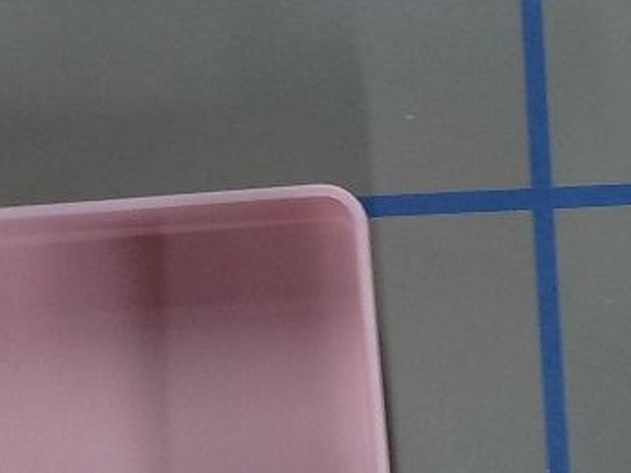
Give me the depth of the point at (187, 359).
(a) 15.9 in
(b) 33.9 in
a
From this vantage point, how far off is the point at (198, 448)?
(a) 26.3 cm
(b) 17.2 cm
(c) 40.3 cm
c
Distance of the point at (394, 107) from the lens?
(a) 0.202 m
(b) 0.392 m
b
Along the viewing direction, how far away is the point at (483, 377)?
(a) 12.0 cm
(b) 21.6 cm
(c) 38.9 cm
c
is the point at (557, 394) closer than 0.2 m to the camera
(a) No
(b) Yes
a
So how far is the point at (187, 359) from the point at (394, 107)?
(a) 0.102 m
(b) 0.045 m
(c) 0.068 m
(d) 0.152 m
d
